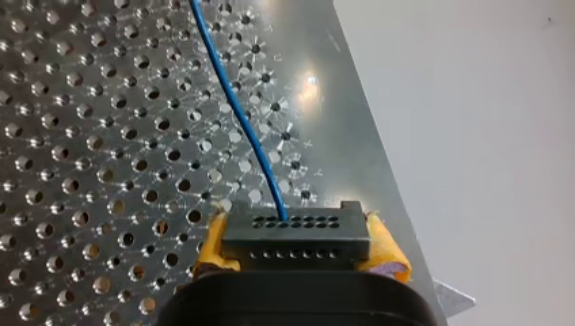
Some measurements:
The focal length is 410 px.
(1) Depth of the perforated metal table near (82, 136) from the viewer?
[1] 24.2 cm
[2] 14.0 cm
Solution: 1
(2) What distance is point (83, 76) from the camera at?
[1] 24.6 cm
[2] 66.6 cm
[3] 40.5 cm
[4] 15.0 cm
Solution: 1
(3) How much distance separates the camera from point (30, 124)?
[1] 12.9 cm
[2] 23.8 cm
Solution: 2
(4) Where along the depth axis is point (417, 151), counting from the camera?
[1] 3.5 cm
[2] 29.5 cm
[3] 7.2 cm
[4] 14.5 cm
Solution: 2
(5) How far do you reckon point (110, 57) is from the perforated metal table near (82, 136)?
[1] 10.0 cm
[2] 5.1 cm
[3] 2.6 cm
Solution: 2
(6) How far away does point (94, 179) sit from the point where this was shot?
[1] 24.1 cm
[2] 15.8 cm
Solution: 1
